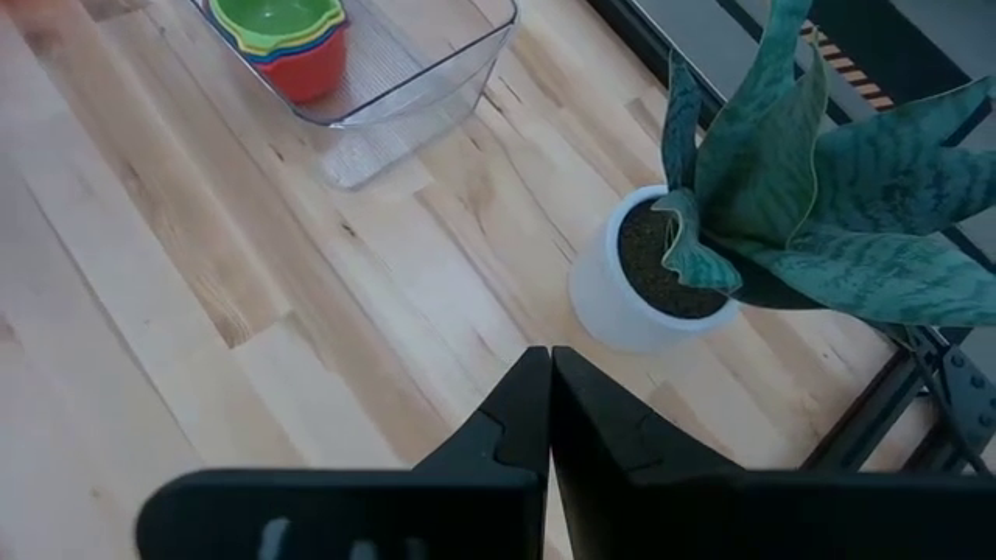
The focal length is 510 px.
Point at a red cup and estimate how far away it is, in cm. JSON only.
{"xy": [302, 75], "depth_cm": 33.6}
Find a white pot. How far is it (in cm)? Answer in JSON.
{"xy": [620, 319], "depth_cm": 31.5}
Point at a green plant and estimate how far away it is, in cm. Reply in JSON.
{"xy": [806, 209], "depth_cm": 18.8}
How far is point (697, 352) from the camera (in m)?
0.37
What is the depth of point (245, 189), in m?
0.34
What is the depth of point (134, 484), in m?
0.28
